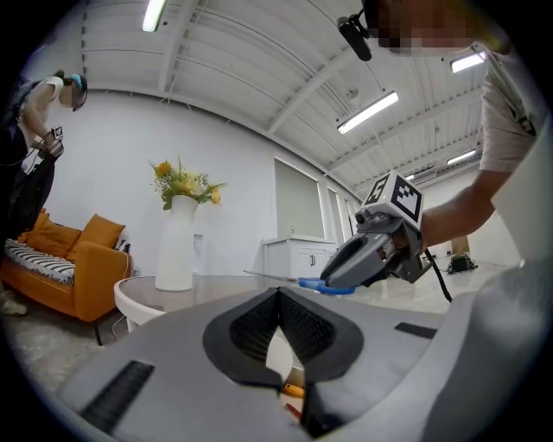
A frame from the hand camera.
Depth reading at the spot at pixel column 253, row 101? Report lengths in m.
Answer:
1.69 meters.
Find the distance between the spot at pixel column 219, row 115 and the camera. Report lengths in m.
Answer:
Roughly 1.79 meters from the viewpoint.
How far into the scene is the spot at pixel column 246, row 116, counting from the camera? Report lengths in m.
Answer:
The depth is 1.95 meters.
